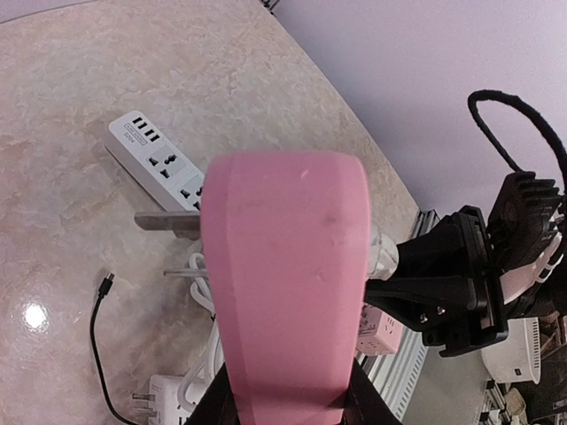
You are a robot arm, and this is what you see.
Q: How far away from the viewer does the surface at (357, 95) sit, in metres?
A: 0.763 m
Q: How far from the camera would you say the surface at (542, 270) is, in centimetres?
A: 13.4 cm
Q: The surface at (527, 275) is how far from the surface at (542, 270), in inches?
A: 0.5 in
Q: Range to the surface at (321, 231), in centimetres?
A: 5.6 cm
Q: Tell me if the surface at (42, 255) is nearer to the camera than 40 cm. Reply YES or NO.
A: YES
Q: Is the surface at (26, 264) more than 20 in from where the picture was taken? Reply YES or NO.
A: NO
